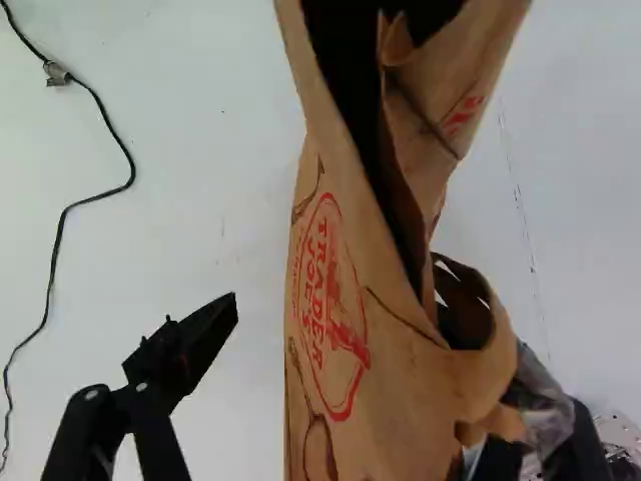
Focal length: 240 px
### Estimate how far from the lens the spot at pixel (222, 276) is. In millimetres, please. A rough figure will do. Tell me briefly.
422mm.

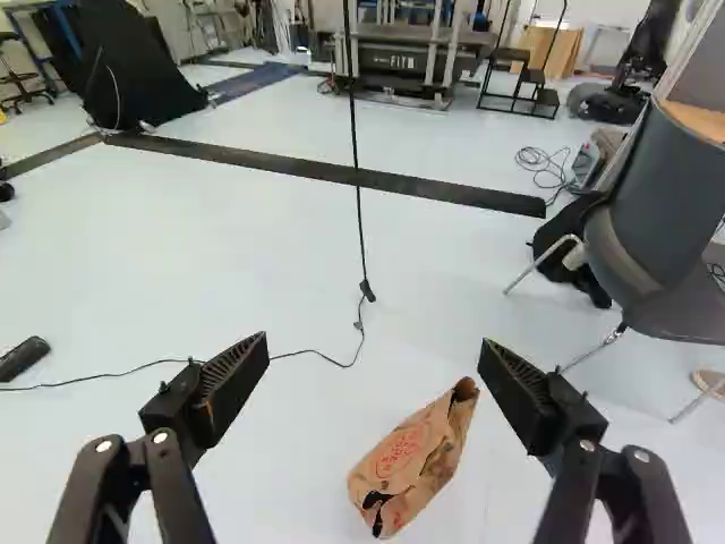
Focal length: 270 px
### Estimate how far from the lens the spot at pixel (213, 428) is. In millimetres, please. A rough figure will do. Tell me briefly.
120mm.

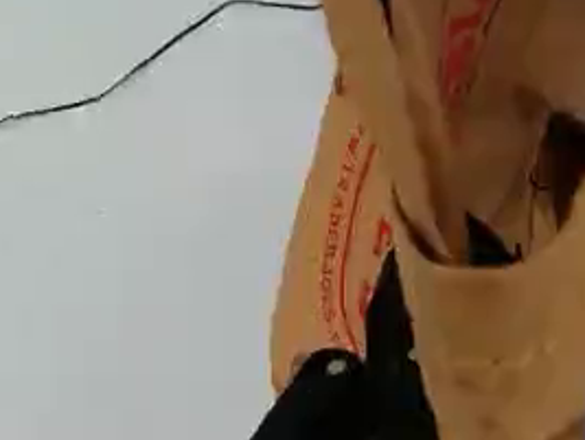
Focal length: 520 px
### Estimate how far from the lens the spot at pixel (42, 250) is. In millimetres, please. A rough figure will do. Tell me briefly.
1036mm.

